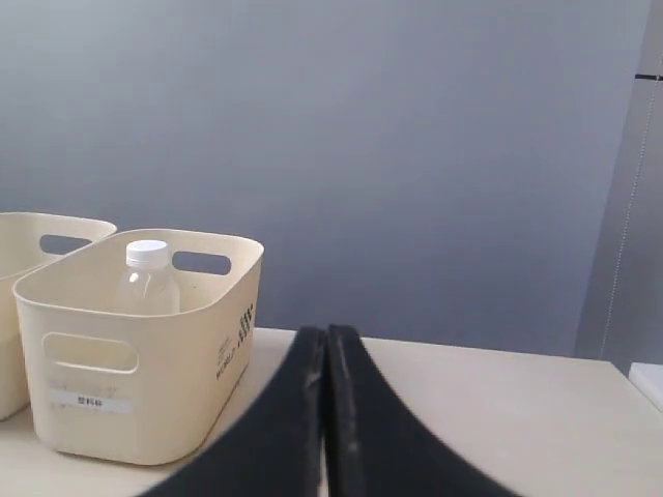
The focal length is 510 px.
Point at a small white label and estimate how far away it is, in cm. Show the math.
Position in the image: (63, 398)
Edges: (50, 395), (132, 408)
Size in the image = √((132 - 50)² + (408 - 395)²) = 83 px
Actual size ≈ 7.1 cm
Distance = focal length × actual size / size in the image = 510 × 7.1 / 83 = 43.6 cm
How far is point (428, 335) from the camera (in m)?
1.000
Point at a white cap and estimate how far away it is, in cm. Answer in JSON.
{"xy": [146, 254], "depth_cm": 50.4}
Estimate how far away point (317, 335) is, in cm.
11.1
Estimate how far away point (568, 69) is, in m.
0.867
